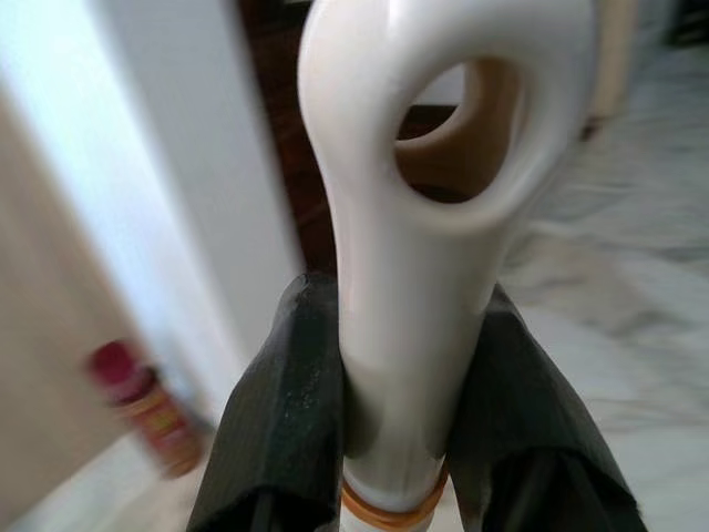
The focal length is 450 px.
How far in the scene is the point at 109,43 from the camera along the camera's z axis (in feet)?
1.478

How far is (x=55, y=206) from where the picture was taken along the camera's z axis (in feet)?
2.707

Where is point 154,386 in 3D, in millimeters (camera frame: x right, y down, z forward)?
(-385, 230, 848)

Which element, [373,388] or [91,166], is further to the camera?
[91,166]

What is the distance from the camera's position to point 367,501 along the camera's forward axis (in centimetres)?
8.2

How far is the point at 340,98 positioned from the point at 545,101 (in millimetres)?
31

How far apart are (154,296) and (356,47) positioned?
2.712 ft

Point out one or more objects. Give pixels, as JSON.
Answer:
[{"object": "upright broom handle", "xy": [427, 244]}]

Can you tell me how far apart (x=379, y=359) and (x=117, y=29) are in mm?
521

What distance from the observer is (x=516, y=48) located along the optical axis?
61 mm

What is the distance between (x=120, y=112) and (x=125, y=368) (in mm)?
499

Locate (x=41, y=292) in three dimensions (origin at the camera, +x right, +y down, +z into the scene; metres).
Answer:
(-0.592, 0.052, 0.838)

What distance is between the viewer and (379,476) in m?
0.077

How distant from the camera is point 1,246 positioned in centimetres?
78.3

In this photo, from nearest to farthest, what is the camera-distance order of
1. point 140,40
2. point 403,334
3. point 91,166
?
1. point 403,334
2. point 140,40
3. point 91,166

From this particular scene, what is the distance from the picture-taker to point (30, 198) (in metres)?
0.798

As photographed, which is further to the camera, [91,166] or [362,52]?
[91,166]

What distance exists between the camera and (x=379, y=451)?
7.3 cm
